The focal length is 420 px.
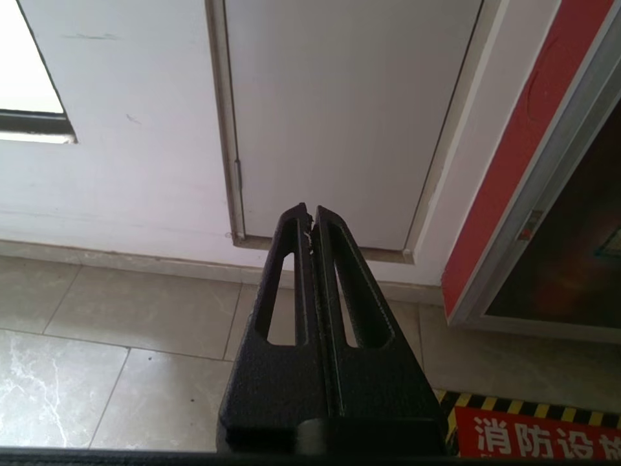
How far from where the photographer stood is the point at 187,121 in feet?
3.230

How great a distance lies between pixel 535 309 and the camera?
110.7cm

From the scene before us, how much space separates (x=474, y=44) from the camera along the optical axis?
85.7 cm

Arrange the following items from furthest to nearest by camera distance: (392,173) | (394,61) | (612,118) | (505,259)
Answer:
(392,173) → (505,259) → (394,61) → (612,118)

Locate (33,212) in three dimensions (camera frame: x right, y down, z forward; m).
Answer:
(-0.880, -0.065, 1.256)

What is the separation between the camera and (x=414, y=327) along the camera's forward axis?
1326mm

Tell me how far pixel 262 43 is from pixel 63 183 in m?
0.718

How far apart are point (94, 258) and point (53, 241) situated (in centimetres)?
14.8

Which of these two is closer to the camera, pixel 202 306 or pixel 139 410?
pixel 139 410

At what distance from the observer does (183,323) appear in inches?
50.66

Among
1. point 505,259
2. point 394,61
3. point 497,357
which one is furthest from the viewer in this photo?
point 497,357

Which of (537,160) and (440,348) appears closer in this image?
(537,160)

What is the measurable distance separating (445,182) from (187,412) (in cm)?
89.9

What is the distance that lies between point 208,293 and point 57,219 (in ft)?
1.762

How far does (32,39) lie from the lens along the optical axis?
3.042 feet

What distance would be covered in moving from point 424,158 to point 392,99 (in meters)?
0.183

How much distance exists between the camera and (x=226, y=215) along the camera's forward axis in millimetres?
1203

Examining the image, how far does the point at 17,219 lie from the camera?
50.73 inches

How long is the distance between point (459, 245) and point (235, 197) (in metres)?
0.621

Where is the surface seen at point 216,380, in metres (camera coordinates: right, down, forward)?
(-0.272, 0.422, 1.175)

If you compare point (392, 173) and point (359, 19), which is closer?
point (359, 19)

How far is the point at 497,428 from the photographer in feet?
3.739

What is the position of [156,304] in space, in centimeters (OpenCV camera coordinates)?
(-50.4, 23.2, 132.6)
